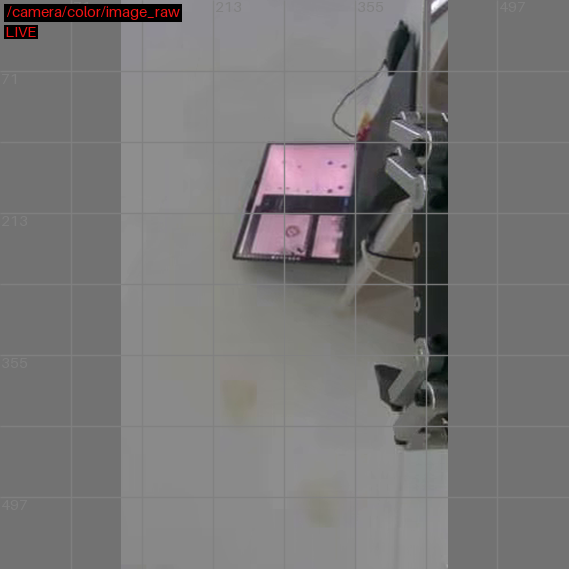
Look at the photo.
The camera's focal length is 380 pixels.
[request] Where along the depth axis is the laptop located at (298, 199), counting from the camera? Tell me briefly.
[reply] 896 millimeters.
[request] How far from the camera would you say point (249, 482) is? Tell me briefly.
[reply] 657 millimeters or so.
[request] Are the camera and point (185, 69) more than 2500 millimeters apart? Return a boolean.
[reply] False
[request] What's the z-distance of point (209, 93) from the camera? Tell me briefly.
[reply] Somewhere near 1111 millimeters.
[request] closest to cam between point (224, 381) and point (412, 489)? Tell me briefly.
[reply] The closer one is point (412, 489).
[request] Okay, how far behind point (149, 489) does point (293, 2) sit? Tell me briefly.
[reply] About 734 millimeters.
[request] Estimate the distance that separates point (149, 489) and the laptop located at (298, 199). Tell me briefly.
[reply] ~663 millimeters
